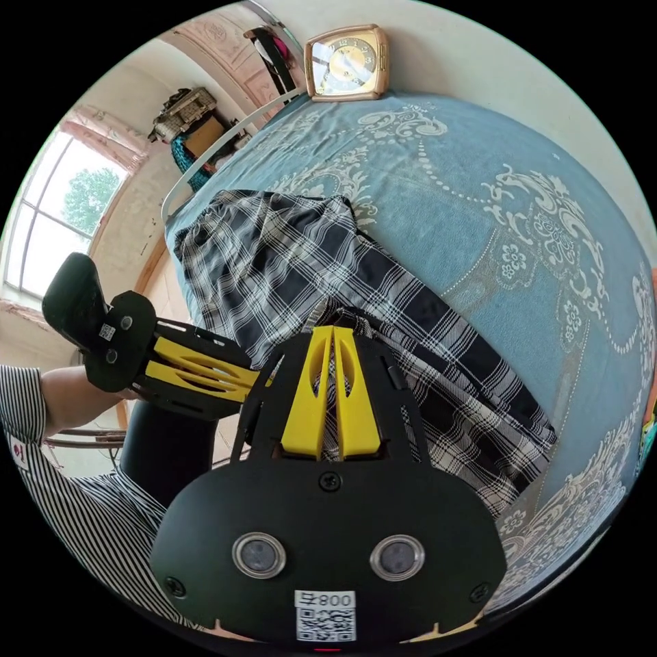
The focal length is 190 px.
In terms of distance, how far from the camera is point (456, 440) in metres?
0.177

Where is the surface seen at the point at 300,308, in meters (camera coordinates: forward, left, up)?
(0.291, 0.046, 0.042)

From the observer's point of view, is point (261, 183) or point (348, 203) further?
point (261, 183)

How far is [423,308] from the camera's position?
0.222m

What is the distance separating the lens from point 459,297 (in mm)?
221

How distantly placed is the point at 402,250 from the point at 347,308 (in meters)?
0.126

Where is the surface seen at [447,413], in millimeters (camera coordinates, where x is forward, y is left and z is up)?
(189, -136, -91)

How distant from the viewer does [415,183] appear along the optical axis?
274mm

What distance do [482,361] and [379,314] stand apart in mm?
144

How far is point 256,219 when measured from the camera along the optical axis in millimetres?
356

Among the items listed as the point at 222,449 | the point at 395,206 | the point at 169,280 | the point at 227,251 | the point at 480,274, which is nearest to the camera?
the point at 480,274

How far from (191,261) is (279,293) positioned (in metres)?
0.341

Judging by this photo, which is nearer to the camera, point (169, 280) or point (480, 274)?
point (480, 274)

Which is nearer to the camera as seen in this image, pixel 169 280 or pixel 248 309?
pixel 248 309

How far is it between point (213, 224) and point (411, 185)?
1.617ft

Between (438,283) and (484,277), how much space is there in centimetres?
7.2

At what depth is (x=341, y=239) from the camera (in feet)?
0.909

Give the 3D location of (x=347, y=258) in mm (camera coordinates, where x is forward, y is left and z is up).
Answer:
(270, -25, 114)

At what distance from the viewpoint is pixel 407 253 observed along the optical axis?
0.259 m

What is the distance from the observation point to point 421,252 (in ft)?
0.827

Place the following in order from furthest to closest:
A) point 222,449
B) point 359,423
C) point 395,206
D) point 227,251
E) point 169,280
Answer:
1. point 169,280
2. point 222,449
3. point 227,251
4. point 395,206
5. point 359,423

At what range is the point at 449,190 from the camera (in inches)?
9.76

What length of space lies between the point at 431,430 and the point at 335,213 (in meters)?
0.357
